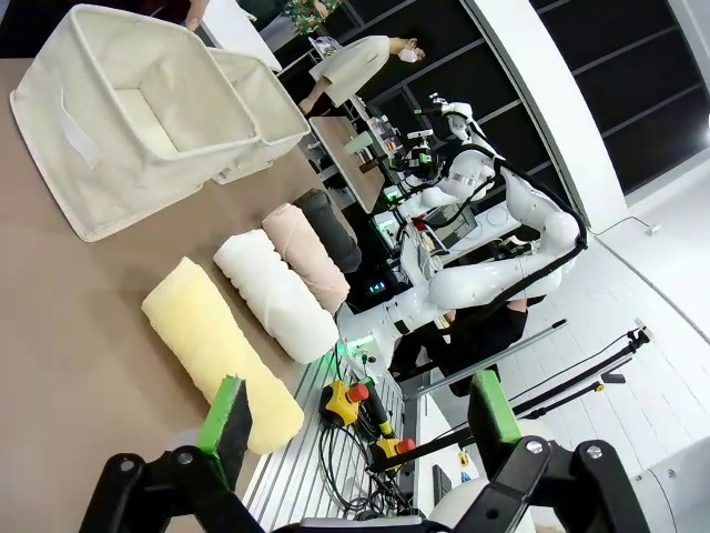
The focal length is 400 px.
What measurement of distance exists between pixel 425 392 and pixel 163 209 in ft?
3.52

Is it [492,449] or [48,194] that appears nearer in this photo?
[492,449]

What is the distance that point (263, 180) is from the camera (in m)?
0.82

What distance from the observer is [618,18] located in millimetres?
3269

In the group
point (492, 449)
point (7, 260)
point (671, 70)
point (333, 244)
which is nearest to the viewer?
point (492, 449)

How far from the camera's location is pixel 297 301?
554 mm

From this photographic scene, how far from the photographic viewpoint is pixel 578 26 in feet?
11.32

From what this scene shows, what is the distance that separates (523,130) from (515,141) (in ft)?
0.56

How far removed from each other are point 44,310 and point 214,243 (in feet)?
0.99

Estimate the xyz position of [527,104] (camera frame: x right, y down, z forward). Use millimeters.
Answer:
(2026, -1961, 4126)

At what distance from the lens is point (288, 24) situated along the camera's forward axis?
2776 millimetres

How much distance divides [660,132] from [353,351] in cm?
499.8

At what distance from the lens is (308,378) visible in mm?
881

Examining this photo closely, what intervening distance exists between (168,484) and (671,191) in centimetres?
560.4

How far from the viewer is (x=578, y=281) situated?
3961 mm

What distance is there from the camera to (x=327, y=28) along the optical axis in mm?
4271

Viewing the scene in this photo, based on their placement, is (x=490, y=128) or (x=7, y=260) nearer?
(x=7, y=260)

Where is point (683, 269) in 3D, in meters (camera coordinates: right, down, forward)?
(3.084, -0.033, 2.858)

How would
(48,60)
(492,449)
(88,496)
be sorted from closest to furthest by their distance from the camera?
(492,449) → (88,496) → (48,60)

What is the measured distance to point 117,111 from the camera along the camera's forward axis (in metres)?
0.29

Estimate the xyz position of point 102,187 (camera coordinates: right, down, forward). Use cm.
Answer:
(-24.4, -8.3, 33.1)

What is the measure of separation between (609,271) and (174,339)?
4411mm

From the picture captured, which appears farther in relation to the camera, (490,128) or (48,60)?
(490,128)
